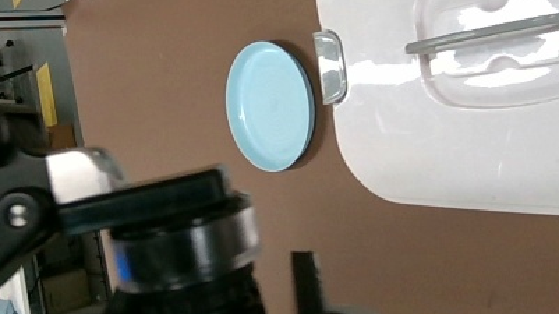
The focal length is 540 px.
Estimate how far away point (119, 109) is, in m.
1.177
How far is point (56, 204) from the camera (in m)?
0.131
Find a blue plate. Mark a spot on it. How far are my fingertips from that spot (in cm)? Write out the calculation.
Where the fingertips would meet: at (224, 279), depth ≈ 16.4 cm
Blue plate: at (271, 109), depth ≈ 75.8 cm
Ahead = object depth - fingertip depth = 75.8 - 16.4 = 59.4 cm
Right of the fingertips ≈ 2.7 cm
Down from the fingertips ≈ -2.3 cm
Total distance = √(ahead² + right² + down²) = √(59.4² + 2.7² + (-2.3)²) = 59.5 cm
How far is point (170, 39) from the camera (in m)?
0.980
